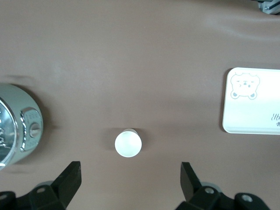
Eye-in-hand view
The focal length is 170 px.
- the steel pot seen at [17, 126] ahead of fingertips along the tool axis: 259 mm
- required lateral move for the steel pot seen at [17, 126]: left
